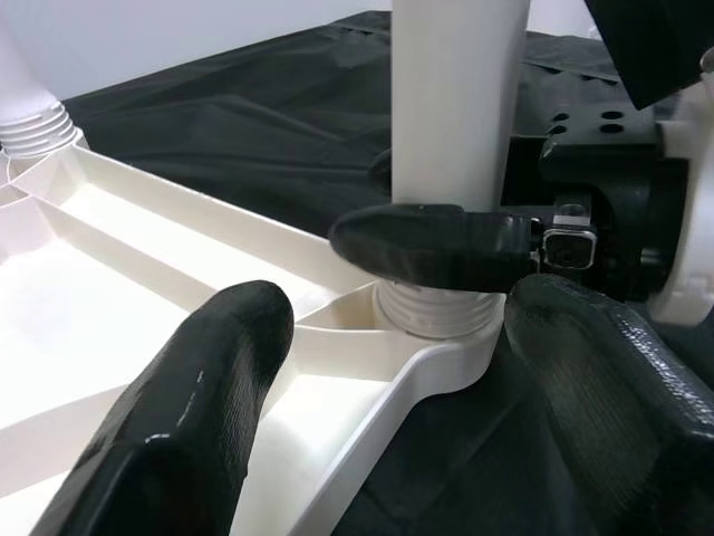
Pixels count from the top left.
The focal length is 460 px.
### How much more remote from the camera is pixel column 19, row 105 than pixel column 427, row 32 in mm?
171 millimetres

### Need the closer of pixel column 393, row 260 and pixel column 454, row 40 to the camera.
Pixel column 454, row 40

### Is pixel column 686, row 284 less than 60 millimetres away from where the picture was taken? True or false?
False

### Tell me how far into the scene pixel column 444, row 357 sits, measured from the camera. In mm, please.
167 millimetres

